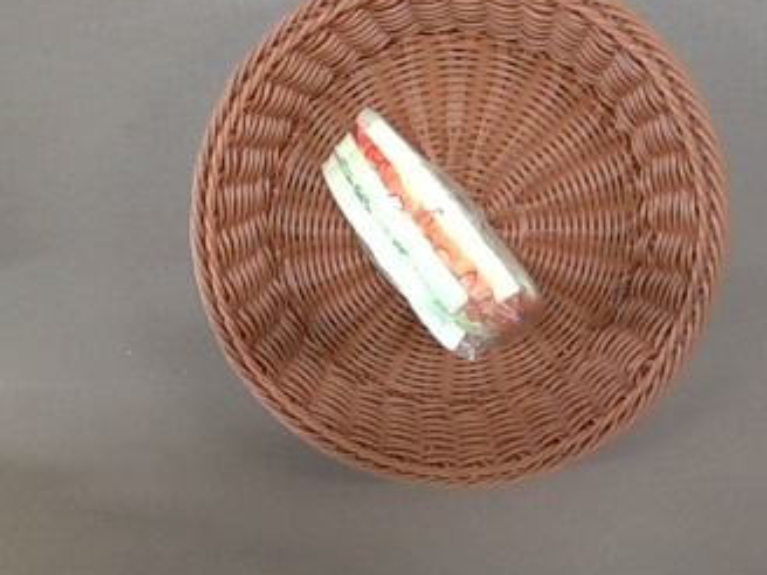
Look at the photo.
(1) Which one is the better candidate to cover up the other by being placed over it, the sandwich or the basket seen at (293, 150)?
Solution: The basket
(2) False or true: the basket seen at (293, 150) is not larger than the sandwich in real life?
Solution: False
